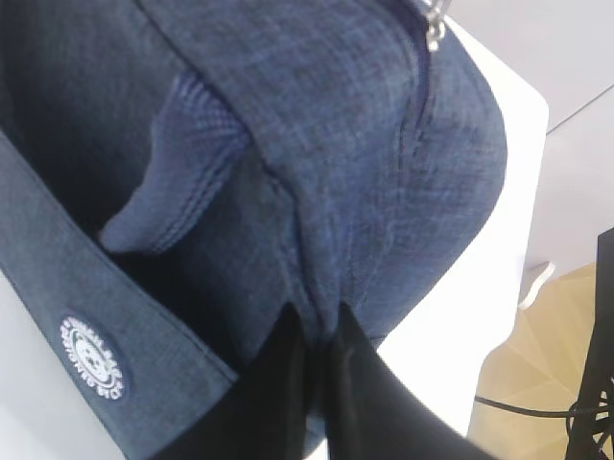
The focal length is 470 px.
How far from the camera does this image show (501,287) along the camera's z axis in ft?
1.48

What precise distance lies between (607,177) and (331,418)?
1560 mm

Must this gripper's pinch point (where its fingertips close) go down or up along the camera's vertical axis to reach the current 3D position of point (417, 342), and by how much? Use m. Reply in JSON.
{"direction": "down", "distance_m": 0.062}

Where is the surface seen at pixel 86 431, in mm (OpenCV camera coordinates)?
(-105, 104, 228)

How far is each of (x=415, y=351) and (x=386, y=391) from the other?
11.54 inches

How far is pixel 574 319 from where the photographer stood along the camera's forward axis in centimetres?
192.7

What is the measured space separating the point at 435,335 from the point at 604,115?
111.9 centimetres

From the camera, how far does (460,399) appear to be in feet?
1.17

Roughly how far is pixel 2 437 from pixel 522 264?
0.45 meters

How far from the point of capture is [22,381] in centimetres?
22.6

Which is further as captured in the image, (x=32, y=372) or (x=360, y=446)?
(x=32, y=372)

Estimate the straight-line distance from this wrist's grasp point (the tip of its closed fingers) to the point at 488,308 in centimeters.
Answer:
34.9

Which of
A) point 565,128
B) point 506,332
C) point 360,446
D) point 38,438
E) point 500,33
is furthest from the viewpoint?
point 565,128

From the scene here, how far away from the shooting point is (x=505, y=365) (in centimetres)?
171.5

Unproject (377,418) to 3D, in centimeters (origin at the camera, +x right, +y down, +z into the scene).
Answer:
(1.1, 3.1, 7.1)

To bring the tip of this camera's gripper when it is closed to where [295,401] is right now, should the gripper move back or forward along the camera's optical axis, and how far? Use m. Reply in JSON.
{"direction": "back", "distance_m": 0.041}

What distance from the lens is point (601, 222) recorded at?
1.54m

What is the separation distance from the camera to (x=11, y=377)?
0.736 feet

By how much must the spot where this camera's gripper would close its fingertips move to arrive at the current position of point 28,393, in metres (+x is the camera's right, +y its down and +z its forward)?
(-0.134, 0.049, 0.105)

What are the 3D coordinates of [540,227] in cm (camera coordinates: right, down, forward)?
(81.5, 4.7, 166.0)

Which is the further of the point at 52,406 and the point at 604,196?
the point at 604,196

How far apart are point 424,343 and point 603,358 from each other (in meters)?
0.25

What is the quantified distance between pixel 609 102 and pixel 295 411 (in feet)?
4.49

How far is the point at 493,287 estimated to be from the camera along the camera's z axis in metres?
0.44

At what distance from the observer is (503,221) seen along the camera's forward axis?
504mm

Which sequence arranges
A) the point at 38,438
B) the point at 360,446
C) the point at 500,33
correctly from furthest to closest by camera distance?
1. the point at 500,33
2. the point at 38,438
3. the point at 360,446

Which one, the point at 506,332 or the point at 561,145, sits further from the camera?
the point at 561,145
